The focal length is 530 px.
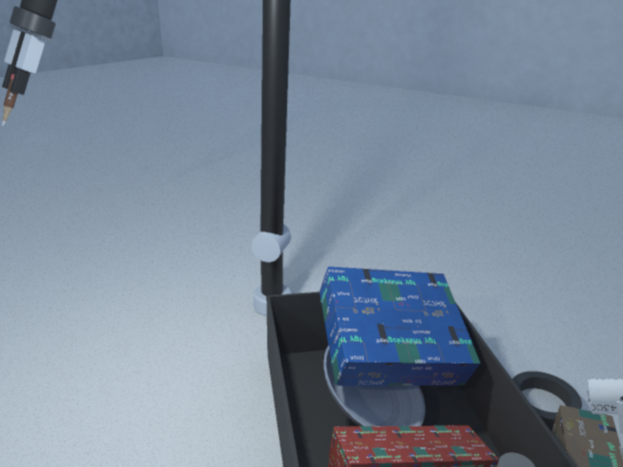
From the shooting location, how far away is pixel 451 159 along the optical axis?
1.926 m

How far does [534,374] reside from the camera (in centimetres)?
82.7

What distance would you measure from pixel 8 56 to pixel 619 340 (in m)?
1.243

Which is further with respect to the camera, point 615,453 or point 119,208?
point 119,208

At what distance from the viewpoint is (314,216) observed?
1.433 metres

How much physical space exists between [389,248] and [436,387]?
1.595 feet

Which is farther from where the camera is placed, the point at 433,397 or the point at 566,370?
the point at 566,370

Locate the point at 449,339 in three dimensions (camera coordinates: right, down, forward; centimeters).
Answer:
(19.1, 14.8, 72.2)

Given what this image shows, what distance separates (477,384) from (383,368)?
0.600ft

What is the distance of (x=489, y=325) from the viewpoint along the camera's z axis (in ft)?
3.240

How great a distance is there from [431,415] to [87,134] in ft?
5.867

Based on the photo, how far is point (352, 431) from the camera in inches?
24.83

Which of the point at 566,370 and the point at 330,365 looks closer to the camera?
the point at 330,365

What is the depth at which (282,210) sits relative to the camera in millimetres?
936

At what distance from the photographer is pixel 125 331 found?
96.0cm

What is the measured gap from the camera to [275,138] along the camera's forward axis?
2.846 ft

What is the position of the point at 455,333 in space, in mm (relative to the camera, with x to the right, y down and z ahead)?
(204, 141, 734)
